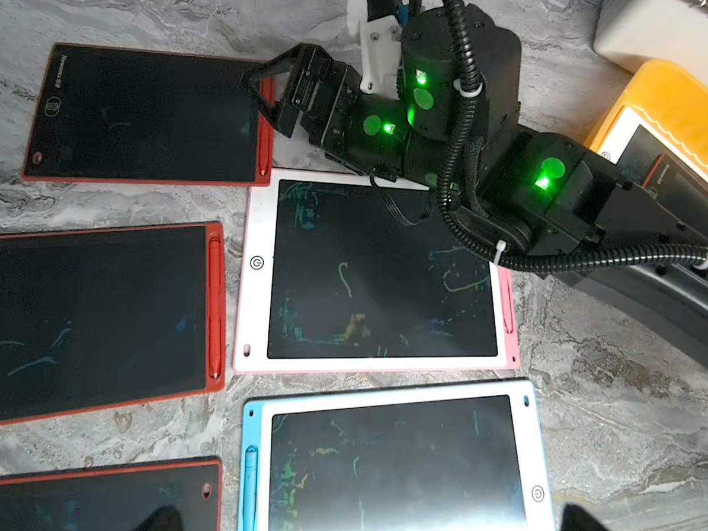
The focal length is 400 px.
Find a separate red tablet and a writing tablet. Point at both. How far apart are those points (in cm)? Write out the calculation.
Separate red tablet: at (140, 116), depth ≈ 41.1 cm
Writing tablet: at (73, 321), depth ≈ 34.6 cm
Offset in the image plane ≈ 18.4 cm
Depth offset = 41.1 - 34.6 = 6.5 cm
Distance = sqrt(offset in the image plane^2 + depth offset^2) = sqrt(18.4^2 + 6.5^2) = 19.5 cm
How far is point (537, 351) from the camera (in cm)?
42.3
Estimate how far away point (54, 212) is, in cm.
37.9
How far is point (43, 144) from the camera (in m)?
0.391
